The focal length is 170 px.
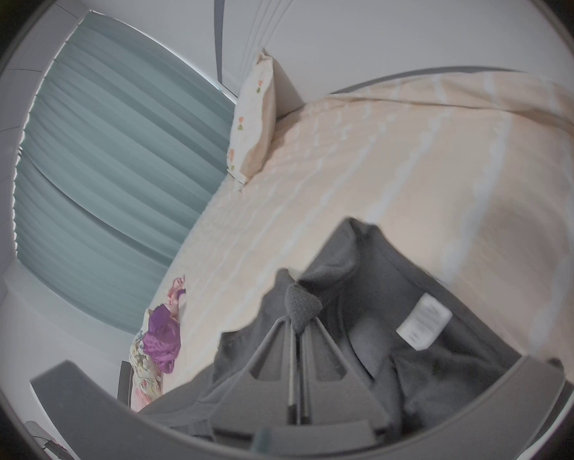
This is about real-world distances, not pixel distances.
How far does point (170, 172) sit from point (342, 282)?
5.180 feet

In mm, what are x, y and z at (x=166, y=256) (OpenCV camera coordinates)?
(-1209, 268, 1437)

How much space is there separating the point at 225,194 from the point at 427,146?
73.3 centimetres

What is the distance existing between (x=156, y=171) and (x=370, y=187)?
5.266ft

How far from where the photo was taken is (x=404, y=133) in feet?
0.53

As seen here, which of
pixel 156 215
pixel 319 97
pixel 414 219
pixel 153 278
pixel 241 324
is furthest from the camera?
pixel 153 278

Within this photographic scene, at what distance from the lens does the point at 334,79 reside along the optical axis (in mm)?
294

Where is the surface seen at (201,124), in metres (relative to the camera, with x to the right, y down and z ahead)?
(-0.717, -0.868, 1.145)

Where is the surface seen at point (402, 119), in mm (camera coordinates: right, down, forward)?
(159, -153, 174)

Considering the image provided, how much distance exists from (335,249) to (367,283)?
40 millimetres

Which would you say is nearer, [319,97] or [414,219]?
[414,219]

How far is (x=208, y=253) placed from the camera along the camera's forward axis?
0.47 meters

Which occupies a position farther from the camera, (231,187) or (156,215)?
(156,215)

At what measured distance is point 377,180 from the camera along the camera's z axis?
0.534ft

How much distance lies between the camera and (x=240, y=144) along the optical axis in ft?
1.57

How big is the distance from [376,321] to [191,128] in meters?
1.61

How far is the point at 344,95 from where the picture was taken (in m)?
0.29

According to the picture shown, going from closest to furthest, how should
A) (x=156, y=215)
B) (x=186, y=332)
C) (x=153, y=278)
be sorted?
(x=186, y=332) < (x=156, y=215) < (x=153, y=278)

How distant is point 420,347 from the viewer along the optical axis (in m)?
0.07

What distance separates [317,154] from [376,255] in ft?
0.77

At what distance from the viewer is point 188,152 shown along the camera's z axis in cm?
119.2

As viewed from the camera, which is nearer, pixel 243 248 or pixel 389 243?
pixel 389 243

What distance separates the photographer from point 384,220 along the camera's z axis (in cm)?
13.5
